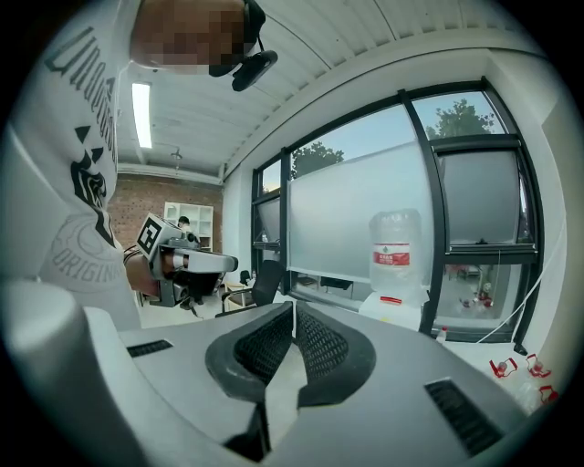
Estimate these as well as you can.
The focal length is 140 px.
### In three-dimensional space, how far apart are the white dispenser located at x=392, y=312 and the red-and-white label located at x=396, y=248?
about 0.304m

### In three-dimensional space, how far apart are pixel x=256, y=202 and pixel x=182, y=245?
about 2.379m

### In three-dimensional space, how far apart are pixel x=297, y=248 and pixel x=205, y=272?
about 1.656m

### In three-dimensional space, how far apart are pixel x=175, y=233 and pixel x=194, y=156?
about 3.098m

